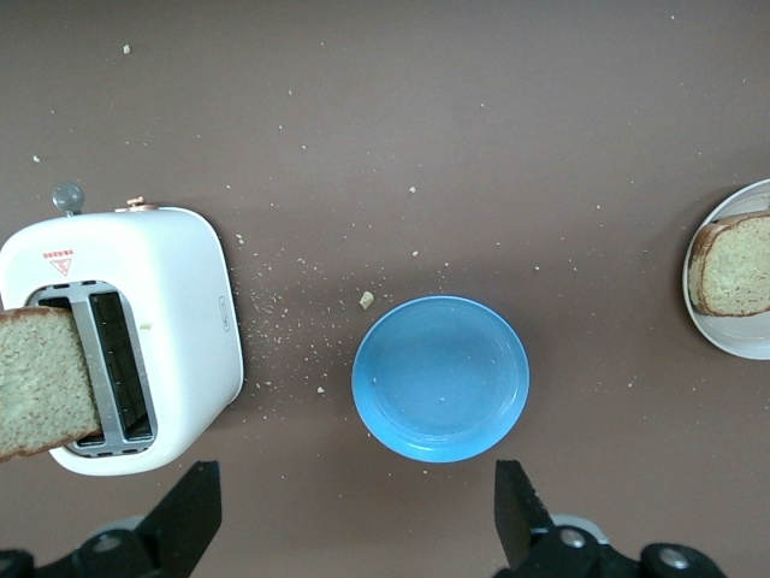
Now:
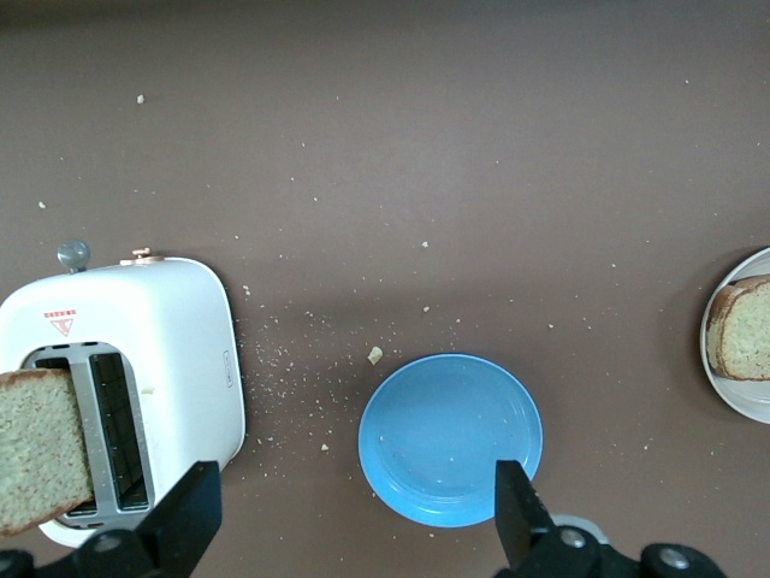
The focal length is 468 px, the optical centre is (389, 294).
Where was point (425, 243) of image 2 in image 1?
[412, 189]
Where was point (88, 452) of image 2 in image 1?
[93, 386]
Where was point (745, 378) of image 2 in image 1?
[725, 314]
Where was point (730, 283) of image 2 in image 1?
[713, 221]
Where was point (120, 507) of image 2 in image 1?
[127, 438]
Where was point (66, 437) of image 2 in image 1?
[72, 372]
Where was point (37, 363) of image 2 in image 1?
[40, 302]
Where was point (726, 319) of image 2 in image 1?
[706, 256]
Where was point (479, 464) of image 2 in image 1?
[469, 403]
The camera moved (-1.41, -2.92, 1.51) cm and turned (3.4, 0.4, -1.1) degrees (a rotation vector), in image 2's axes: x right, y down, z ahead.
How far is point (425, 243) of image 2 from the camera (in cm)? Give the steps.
In image 1: (412, 189)
Lens distortion: small
Corrected for the turn = (412, 189) rotated by (-3.4, -0.4, 1.1) degrees = (410, 218)
Parallax in y = 218 − 243 = -25 px
Pixels from centre = 218 − 294 = -76 px
Depth = (focal length × move down − pixels from centre × move ahead) ÷ parallax = (468 × (-2.92) − (-76) × 1.51) ÷ (-25) = (-1366.56 − (-114.76)) ÷ (-25) = -1251.8 ÷ (-25) = 50.1 cm
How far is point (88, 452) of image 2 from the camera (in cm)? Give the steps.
In image 1: (93, 386)
Lens distortion: small
Corrected for the turn = (93, 386) rotated by (-3.4, -0.4, 1.1) degrees = (82, 410)
Parallax in y = 410 − 452 = -42 px
Pixels from centre = 410 − 294 = 116 px
Depth = (focal length × move down − pixels from centre × move ahead) ÷ parallax = (468 × (-2.92) − 116 × 1.51) ÷ (-42) = (-1366.56 − 175.16) ÷ (-42) = -1541.72 ÷ (-42) = 36.7 cm
